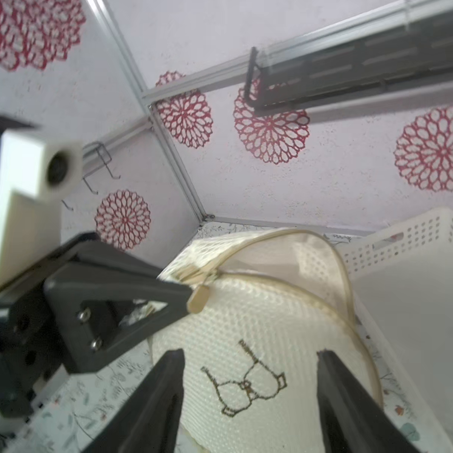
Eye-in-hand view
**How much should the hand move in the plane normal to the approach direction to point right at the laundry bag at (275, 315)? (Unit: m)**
right by 0.015 meters, down by 0.028 meters

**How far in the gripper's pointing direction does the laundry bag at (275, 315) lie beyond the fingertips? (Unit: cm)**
~5.1 centimeters

